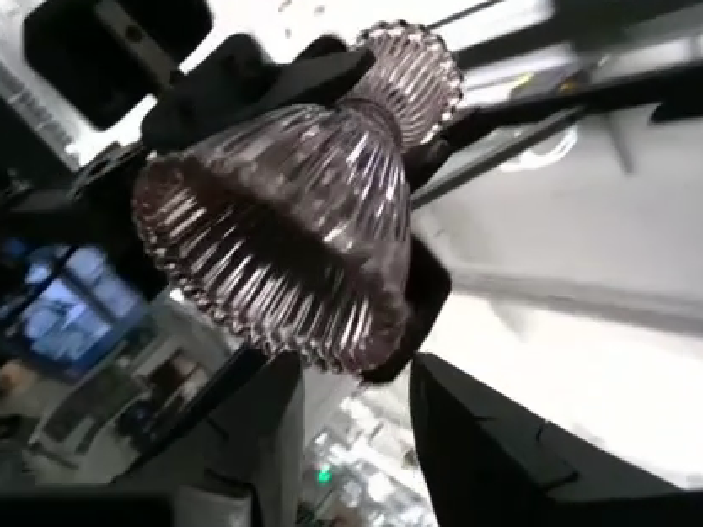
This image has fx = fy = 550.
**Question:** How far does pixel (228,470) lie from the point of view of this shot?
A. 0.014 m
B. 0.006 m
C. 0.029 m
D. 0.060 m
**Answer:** D. 0.060 m

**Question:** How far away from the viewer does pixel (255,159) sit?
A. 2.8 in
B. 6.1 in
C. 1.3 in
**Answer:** B. 6.1 in

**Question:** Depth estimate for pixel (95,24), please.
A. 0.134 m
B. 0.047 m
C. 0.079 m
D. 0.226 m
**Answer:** D. 0.226 m

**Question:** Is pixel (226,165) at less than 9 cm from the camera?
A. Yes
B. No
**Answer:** B. No

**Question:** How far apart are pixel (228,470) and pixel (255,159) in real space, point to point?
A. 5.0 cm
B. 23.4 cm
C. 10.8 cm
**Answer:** C. 10.8 cm

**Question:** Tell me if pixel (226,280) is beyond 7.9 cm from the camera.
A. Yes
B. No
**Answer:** A. Yes

